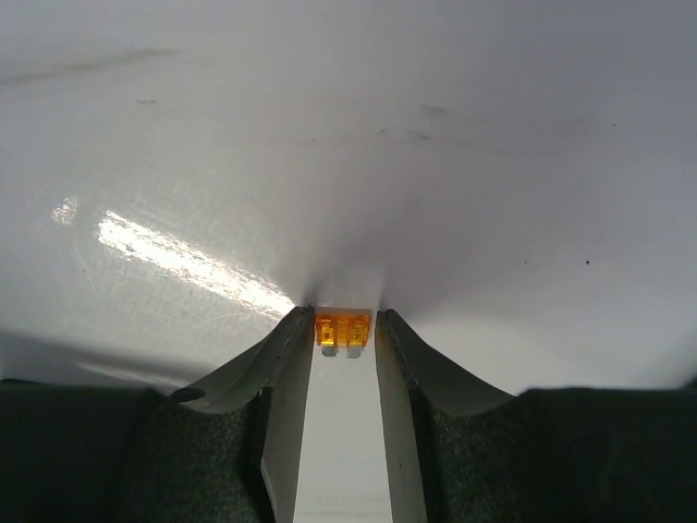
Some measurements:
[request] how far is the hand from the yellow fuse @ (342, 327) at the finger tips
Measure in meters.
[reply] Around 0.005 meters, I'd say.
